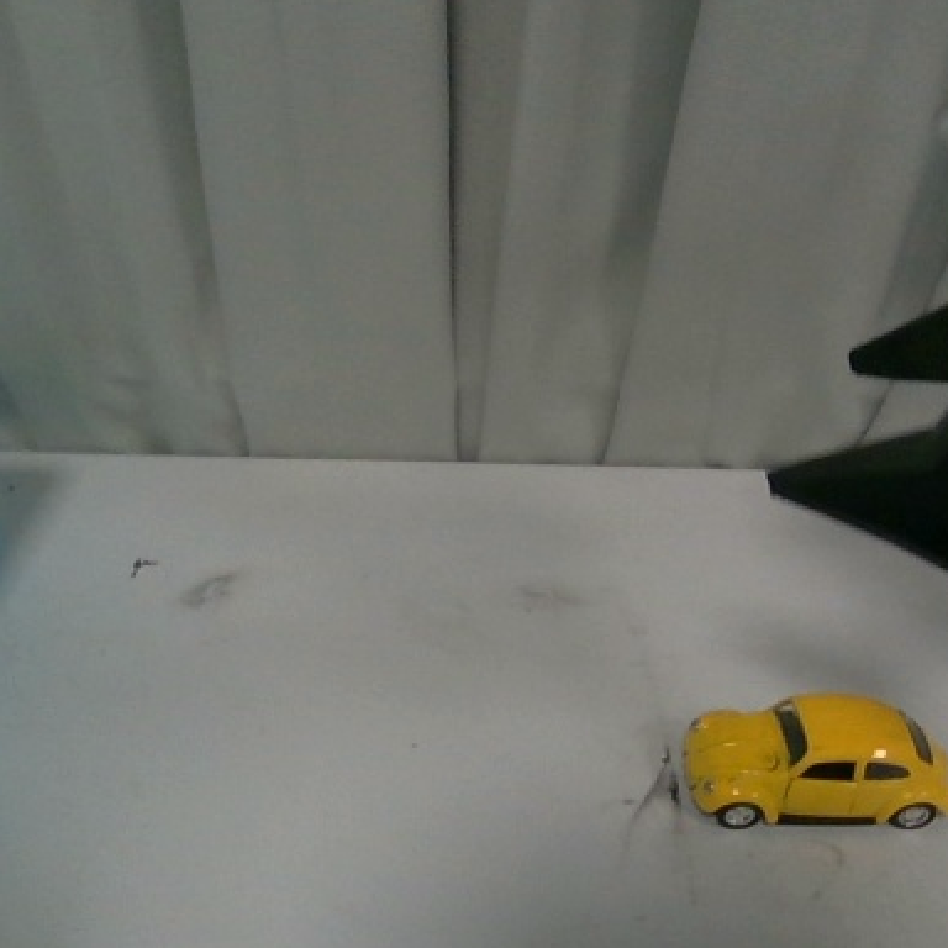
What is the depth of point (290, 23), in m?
0.413
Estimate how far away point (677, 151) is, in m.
0.452
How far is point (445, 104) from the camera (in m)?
0.460
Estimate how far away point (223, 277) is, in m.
0.502
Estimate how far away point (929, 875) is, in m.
0.373
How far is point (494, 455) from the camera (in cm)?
58.8
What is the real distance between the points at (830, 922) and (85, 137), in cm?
46.9
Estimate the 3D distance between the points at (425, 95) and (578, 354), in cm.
16.5
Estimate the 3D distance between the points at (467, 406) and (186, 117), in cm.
21.4
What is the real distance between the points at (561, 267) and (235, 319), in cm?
17.6
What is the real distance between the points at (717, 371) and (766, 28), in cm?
17.5
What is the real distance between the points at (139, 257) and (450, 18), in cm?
19.4
